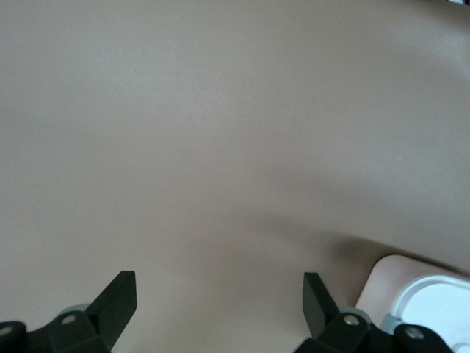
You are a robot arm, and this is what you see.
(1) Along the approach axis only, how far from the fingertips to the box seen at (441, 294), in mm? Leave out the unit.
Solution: 261
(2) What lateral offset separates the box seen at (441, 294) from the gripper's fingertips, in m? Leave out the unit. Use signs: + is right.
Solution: +0.33
